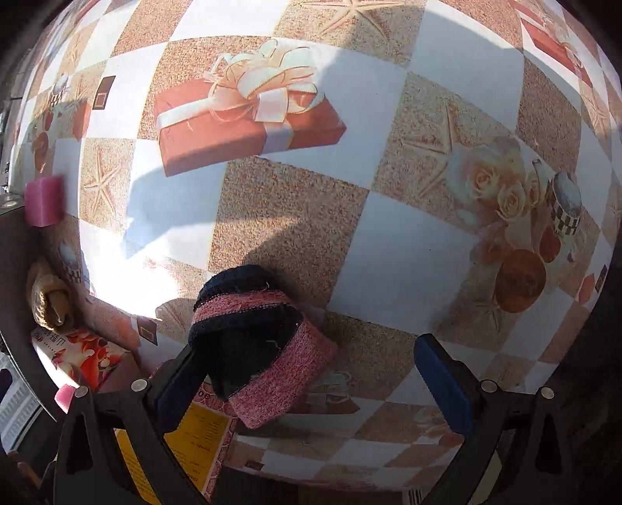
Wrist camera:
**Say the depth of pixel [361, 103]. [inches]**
3.3 in.

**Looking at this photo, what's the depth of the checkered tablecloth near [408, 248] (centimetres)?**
10.7 cm.

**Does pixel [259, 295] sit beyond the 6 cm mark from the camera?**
Yes.

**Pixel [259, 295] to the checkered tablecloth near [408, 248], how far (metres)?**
0.071 m.

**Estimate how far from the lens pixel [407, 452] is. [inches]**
7.0 in.

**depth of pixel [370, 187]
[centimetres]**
9.8 cm.

